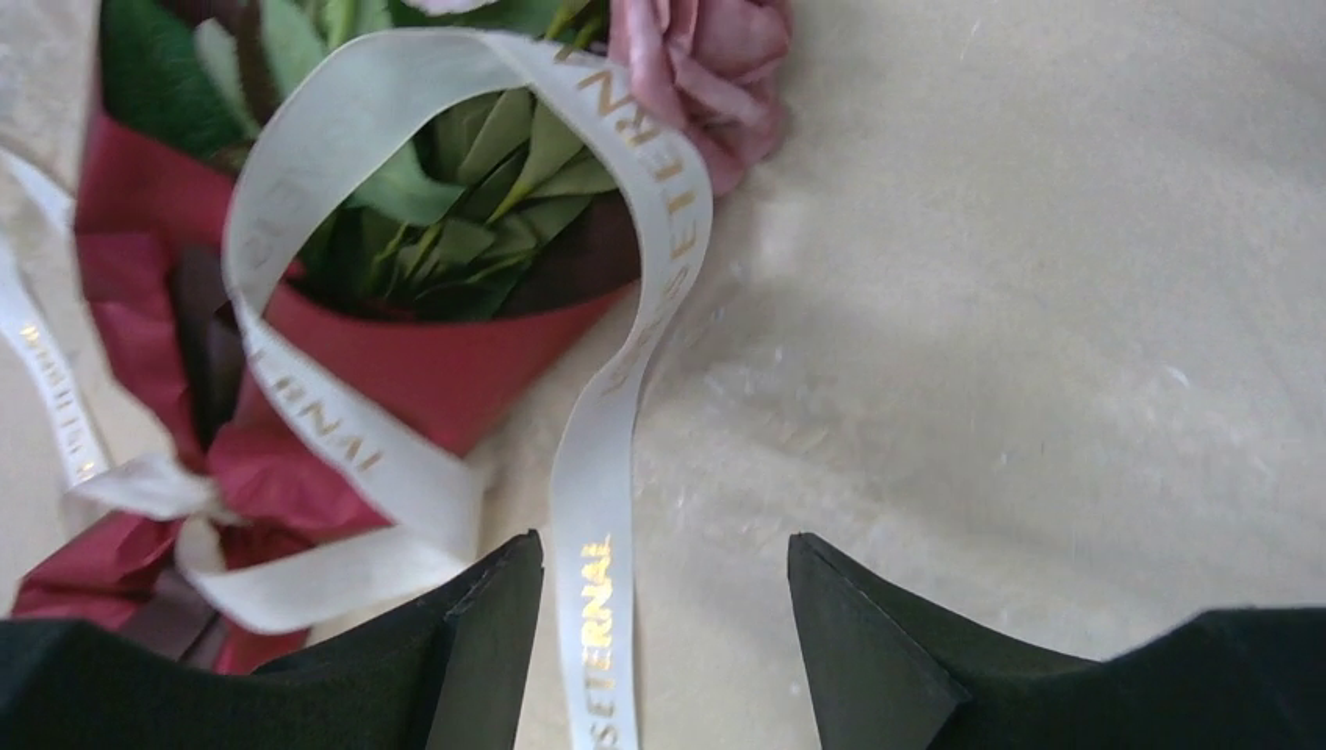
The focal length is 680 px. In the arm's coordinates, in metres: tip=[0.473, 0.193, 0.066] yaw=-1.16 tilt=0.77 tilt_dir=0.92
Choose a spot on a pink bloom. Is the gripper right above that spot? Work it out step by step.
Pink bloom: at (702, 47)
Where the gripper would land: (743, 495)
Offset right in the picture: about 0.007 m (as if seen from straight overhead; perspective puts the point's pixel left of the landing spot)
Offset up in the picture: about 0.105 m
Picture right, in the arm's axes = (cos(yaw), sin(yaw)) = (cos(-1.16), sin(-1.16)) = (0.399, -0.917)
Picture up, in the arm's axes = (-sin(yaw), cos(yaw)) = (0.917, 0.399)
Move = offset right * picture right + offset up * picture up = 0.007 * (0.399, -0.917) + 0.105 * (0.917, 0.399) = (0.099, 0.035) m
Goal = tip + move = (0.473, 0.193) + (0.099, 0.035) = (0.572, 0.228) m
Distance to move = sqrt(0.099^2 + 0.035^2) = 0.105 m
Lined up (within 0.02 m)? 0.105 >= 0.02, so no
